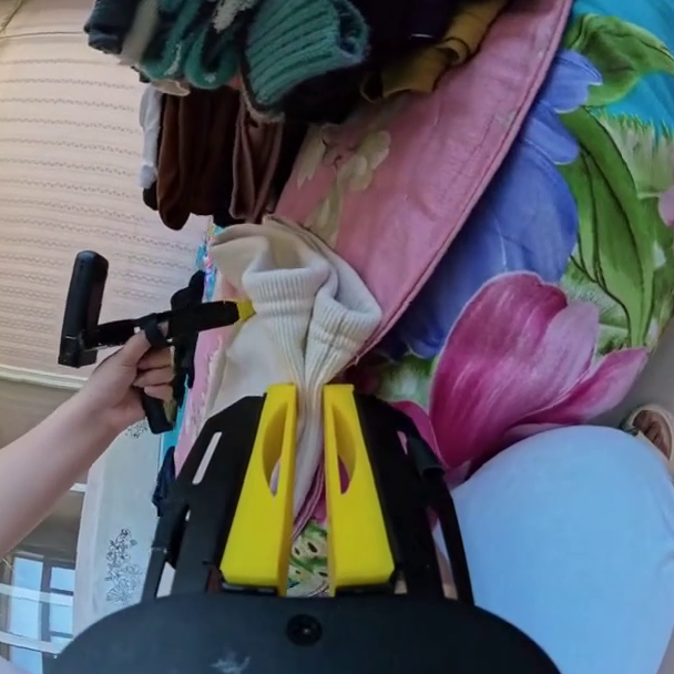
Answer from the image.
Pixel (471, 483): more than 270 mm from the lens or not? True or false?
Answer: false
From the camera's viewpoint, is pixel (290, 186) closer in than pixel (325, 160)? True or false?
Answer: false
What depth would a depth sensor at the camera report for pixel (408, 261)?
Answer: It's roughly 145 mm from the lens.
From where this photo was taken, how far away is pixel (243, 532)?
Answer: It's about 59 mm away.
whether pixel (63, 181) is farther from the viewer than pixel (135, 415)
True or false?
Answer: true
